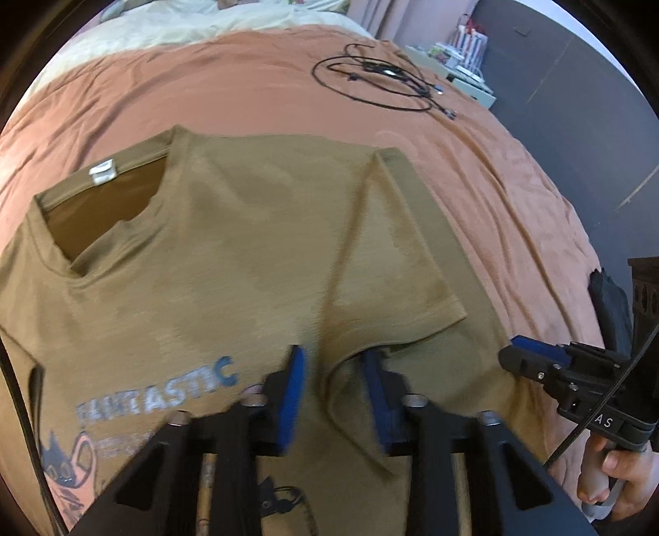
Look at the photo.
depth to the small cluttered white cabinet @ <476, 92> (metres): 0.805
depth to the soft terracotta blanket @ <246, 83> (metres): 0.237
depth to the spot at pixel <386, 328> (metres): 0.129
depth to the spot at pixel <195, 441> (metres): 0.061
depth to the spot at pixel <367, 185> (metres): 0.192
